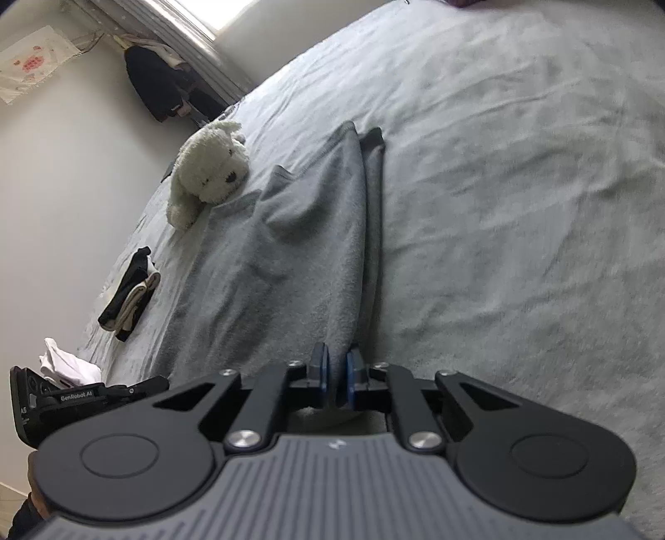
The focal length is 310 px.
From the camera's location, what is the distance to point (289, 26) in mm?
1717

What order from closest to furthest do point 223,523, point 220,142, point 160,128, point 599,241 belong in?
point 223,523 → point 599,241 → point 220,142 → point 160,128

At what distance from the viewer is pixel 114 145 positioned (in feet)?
5.491

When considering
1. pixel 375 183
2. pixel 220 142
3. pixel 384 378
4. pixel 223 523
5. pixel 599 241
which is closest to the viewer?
pixel 223 523

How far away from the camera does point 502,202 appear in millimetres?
170

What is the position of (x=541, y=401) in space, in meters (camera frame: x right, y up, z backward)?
(0.090, -0.055, -0.104)

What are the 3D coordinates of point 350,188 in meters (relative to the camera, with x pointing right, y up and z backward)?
(0.012, 0.069, -0.239)

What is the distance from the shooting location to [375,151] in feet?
0.906

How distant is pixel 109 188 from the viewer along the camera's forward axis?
1628 mm

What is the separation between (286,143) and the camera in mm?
465

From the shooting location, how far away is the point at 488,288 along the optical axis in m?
0.151

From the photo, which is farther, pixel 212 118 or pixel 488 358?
pixel 212 118

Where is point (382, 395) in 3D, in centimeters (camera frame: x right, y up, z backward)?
(1.5, -3.8, -9.2)

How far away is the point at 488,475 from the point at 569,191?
0.174 m

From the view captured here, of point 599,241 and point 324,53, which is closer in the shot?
point 599,241

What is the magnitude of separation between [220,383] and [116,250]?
6.826 ft

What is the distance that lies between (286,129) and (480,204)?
437mm

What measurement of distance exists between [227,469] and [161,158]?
8.411ft

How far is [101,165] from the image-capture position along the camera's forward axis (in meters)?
1.576

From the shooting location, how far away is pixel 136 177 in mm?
1821

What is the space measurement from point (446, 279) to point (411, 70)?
34.6 centimetres

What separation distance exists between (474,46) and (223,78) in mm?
2357

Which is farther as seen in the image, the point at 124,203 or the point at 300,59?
the point at 124,203
